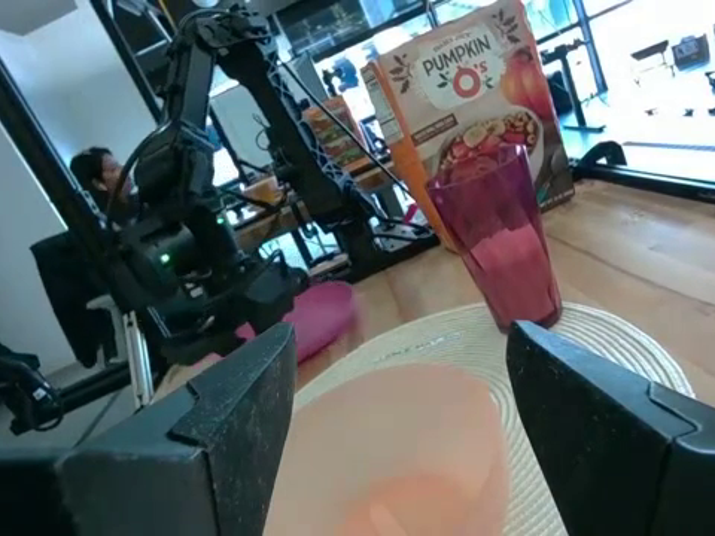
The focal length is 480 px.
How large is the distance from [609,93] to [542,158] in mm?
4197

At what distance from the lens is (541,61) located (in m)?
0.615

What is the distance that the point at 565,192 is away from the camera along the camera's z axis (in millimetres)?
663

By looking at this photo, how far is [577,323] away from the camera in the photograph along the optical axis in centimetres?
40.9

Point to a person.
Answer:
[94,179]

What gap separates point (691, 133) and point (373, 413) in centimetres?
416.5

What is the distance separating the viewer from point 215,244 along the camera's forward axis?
0.508 metres

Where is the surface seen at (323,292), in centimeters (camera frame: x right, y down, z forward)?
(-4.7, 3.5, 68.5)

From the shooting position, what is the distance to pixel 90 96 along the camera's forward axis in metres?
3.671

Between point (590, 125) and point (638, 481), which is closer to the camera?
point (638, 481)

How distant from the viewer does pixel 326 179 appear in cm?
70.4

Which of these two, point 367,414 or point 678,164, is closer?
point 367,414

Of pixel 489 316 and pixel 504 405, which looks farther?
pixel 489 316

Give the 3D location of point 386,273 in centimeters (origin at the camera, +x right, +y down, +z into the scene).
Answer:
(4.7, 0.8, 75.6)

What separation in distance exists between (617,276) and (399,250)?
0.370 m

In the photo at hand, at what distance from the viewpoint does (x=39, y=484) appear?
1.32 inches

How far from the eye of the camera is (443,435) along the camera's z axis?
31.8 cm

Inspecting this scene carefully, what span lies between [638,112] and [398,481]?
5006mm
